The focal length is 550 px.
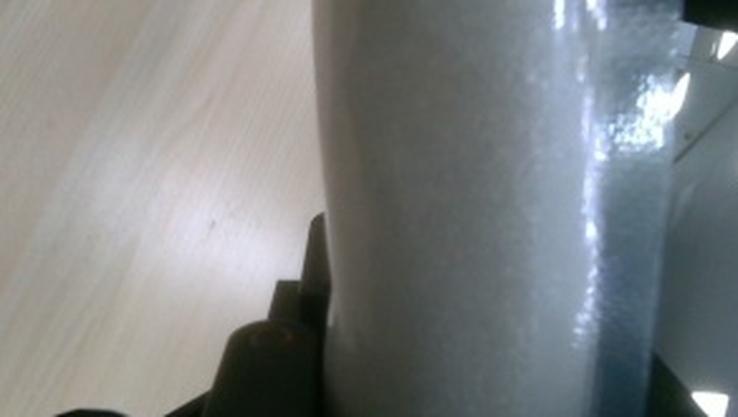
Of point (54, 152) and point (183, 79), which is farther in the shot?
point (183, 79)

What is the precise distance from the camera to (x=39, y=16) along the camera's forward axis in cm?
18.5

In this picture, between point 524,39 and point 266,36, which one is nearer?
point 524,39

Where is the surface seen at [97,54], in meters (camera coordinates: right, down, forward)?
(-0.108, -0.061, 0.214)

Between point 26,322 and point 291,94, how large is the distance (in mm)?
231

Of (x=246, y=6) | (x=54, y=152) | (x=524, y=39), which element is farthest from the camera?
(x=246, y=6)

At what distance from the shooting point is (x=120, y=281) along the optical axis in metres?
0.273

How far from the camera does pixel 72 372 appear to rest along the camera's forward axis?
261 mm

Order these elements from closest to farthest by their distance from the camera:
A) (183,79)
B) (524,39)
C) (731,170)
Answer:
(524,39) → (183,79) → (731,170)

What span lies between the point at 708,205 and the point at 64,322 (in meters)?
2.521

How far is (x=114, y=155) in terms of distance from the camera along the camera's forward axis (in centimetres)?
24.2

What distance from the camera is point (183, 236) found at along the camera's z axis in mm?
316

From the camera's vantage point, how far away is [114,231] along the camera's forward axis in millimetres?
258

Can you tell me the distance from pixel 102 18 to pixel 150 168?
78 millimetres

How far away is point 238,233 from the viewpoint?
0.382 metres

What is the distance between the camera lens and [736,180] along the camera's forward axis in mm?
2176

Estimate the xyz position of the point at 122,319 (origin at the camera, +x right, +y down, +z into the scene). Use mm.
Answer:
(-130, 59, 285)

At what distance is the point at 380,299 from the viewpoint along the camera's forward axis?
0.207 ft

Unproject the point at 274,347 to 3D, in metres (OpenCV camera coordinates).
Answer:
(-0.013, 0.019, 0.075)

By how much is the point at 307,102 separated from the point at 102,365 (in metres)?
0.235

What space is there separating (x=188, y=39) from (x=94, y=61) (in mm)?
60

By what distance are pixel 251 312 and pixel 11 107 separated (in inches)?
11.57

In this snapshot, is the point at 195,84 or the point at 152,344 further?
the point at 152,344
